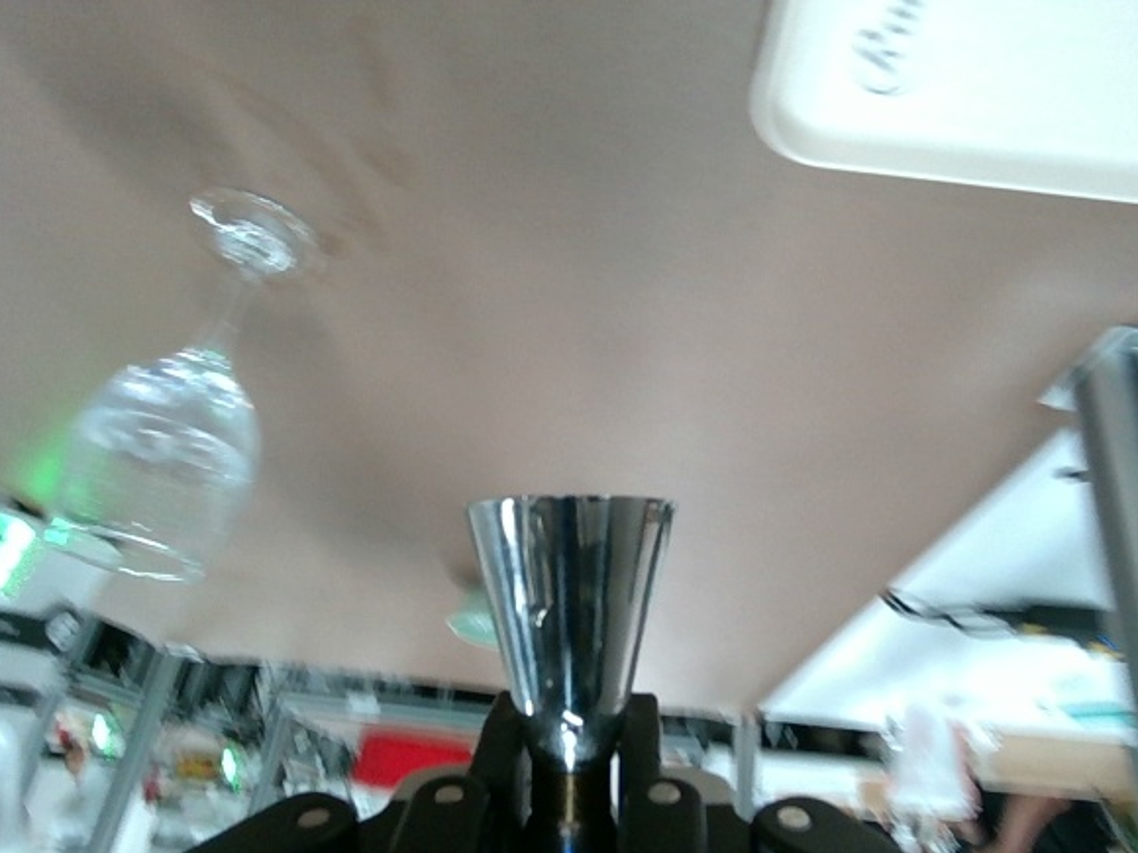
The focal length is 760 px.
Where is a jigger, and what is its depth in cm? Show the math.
Pixel: (569, 563)
Opposite edges: (570, 497), (570, 773)
Size in the image = 773 - 497 = 276 px
Physical size ≈ 4.9 cm
Distance = focal length × physical size / size in the image = 760 × 4.9 / 276 = 13.5 cm
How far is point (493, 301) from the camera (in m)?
0.462
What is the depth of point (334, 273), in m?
0.454
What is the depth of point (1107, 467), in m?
0.411
